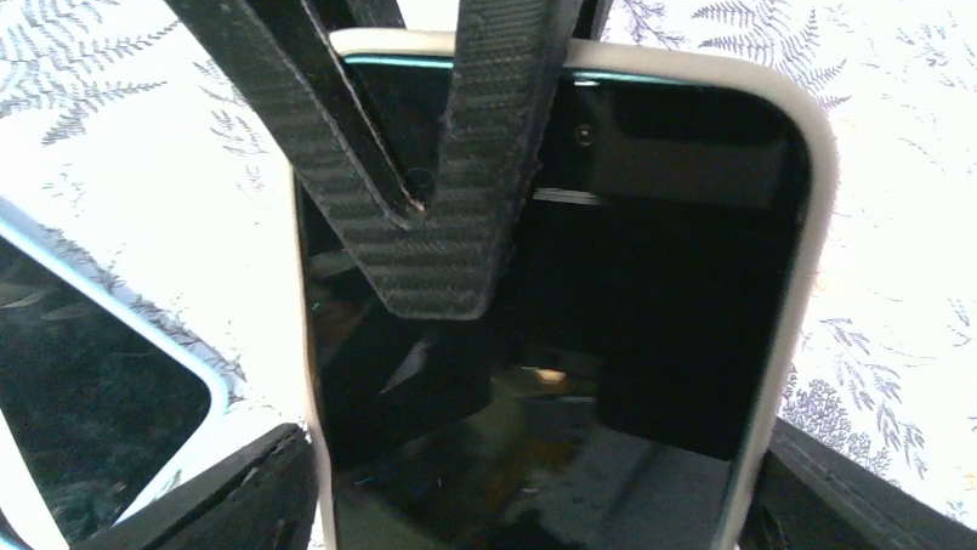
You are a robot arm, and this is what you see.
| claw alignment to the phone at (655, 283) | Right by 1.8 cm; up by 3.8 cm |
